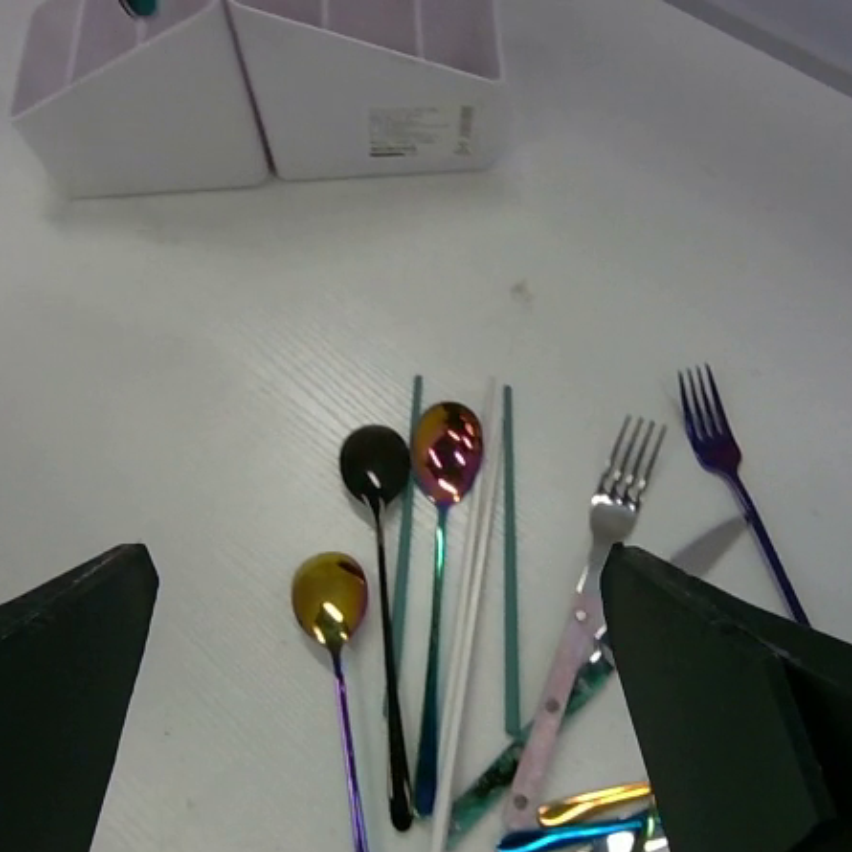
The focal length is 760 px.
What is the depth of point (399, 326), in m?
0.450
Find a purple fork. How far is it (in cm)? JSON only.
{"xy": [709, 431], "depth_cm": 41.1}
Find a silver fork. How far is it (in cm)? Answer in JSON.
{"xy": [636, 448], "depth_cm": 41.2}
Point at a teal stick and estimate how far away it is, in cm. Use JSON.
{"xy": [508, 410], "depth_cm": 42.4}
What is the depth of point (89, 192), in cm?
49.3
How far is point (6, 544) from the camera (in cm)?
41.7
